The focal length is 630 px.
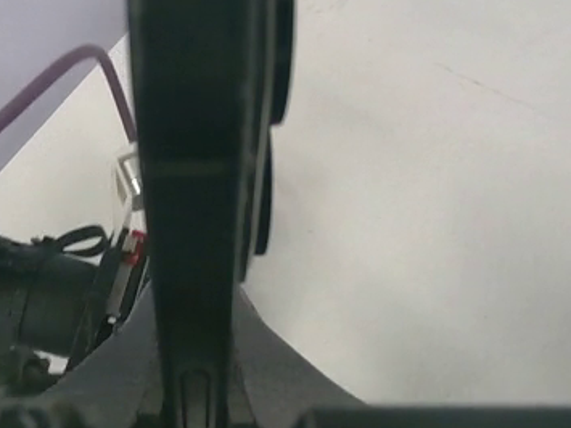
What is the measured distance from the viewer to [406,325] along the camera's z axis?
352 millimetres

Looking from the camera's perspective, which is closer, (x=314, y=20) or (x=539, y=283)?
(x=539, y=283)

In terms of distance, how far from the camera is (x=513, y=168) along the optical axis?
369 mm

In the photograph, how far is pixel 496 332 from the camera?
326mm

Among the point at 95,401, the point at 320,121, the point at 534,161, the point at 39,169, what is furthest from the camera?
the point at 39,169

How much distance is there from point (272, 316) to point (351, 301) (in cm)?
5.4

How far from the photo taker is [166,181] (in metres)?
0.07

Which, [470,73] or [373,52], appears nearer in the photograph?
[470,73]

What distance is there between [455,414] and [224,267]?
4.5 cm

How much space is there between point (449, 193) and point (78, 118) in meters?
0.45

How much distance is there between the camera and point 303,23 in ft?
1.78

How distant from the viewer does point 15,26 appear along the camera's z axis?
0.72 meters

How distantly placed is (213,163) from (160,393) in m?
0.03

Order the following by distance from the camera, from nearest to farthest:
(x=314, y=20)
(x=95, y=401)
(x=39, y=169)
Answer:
1. (x=95, y=401)
2. (x=314, y=20)
3. (x=39, y=169)

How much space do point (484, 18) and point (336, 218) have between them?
16.8 cm

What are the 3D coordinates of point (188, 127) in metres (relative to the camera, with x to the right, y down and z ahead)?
(-0.010, -0.008, 0.061)

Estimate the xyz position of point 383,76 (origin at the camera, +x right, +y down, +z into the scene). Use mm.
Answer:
(69, -98, 459)

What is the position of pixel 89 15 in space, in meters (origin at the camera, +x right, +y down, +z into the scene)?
(-0.245, -0.249, 0.758)

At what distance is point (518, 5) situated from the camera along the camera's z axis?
0.43 metres

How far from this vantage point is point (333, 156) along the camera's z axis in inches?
17.49

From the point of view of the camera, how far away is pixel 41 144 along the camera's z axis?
0.70 metres

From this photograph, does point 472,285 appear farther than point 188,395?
Yes

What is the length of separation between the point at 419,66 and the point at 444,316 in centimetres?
18.6
